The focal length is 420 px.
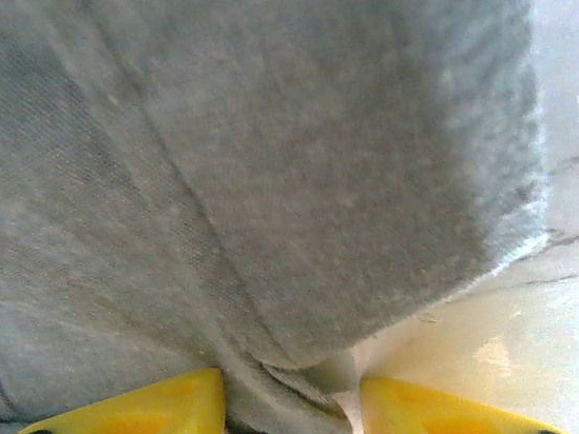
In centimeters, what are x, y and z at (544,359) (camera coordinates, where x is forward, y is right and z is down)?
(7.2, 4.5, 2.5)

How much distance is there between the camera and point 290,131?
0.05m

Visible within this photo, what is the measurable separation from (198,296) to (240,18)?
0.143ft

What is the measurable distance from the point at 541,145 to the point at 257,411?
0.07 m

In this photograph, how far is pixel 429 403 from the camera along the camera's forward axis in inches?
2.82

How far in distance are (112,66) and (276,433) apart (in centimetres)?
7.7

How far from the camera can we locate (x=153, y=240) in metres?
0.07

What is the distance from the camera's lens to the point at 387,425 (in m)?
0.07

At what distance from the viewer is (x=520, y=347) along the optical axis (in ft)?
0.23

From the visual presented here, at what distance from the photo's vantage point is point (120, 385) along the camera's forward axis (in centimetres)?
9.4

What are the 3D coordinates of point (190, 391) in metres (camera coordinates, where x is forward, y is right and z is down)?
(0.077, -0.019, 0.033)

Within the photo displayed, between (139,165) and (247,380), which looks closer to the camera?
(139,165)

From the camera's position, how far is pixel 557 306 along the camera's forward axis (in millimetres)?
63

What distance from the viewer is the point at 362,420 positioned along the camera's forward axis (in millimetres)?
95

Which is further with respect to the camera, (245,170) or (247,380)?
(247,380)

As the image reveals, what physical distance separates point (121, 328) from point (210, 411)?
0.077 feet

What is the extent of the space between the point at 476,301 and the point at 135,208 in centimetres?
5.5

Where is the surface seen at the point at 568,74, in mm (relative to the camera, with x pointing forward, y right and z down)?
(42, 28, -14)

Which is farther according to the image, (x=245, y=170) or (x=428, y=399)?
(x=428, y=399)

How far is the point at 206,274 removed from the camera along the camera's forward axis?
6.5 cm

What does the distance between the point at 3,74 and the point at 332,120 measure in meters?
0.04
